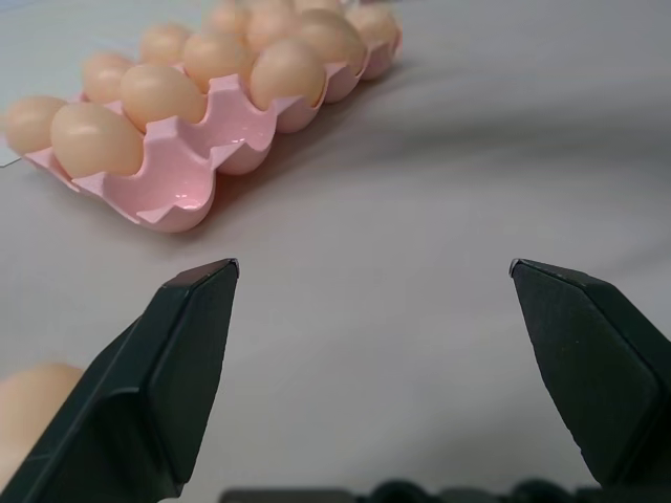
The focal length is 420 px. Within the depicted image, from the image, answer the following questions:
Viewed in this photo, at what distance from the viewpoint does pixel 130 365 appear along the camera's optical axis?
0.061 m

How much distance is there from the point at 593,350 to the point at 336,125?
219 millimetres

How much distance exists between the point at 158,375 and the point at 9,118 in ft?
0.735

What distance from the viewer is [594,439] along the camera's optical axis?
0.072 meters

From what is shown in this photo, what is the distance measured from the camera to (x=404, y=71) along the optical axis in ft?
1.004

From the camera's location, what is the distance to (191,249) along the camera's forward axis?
19.4cm

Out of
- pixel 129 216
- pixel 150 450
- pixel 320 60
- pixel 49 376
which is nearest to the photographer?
pixel 150 450

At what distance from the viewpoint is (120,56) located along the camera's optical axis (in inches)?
9.78

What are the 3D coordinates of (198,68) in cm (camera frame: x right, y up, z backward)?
(-7.9, 10.7, -23.6)

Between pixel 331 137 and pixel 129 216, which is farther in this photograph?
pixel 331 137

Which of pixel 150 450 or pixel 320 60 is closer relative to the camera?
pixel 150 450

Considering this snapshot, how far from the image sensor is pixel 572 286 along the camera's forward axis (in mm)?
79

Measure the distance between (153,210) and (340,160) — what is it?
0.337 ft

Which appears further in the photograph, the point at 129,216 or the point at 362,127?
the point at 362,127

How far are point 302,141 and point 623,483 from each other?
22.4 cm

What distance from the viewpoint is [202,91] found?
23.9 centimetres

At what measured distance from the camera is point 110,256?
0.195 meters

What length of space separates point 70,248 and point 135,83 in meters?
0.091

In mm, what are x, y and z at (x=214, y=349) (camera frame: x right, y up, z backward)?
(-25, -20, -84)

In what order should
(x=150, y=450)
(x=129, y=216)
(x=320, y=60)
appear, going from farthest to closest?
(x=320, y=60) → (x=129, y=216) → (x=150, y=450)

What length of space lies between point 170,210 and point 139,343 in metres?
0.130

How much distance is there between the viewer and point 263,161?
0.787 ft

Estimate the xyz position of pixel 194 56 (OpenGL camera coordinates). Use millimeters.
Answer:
(-82, 115, -237)
